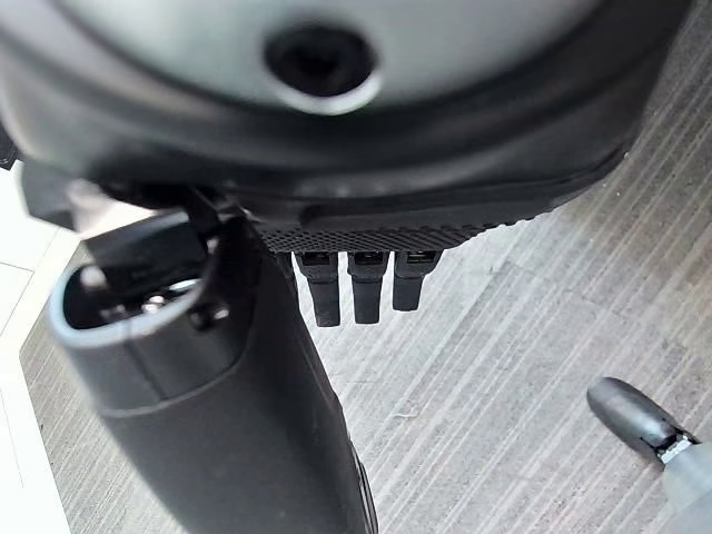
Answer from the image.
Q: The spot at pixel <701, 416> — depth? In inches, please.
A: Somewhere near 19 inches.
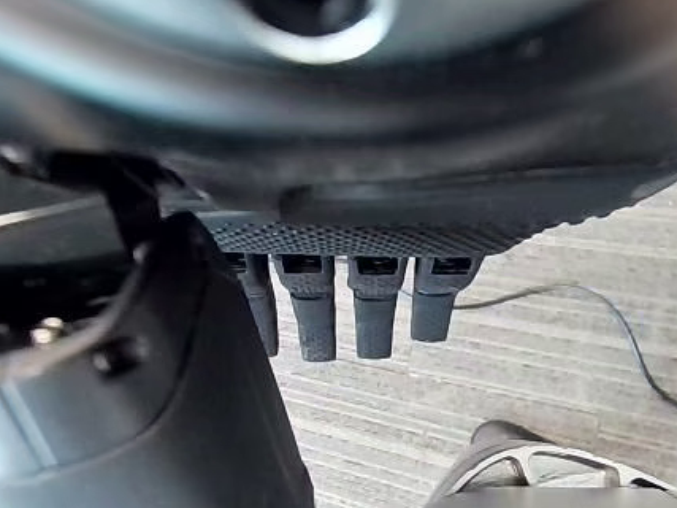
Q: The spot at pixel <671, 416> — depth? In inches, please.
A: Somewhere near 20 inches.
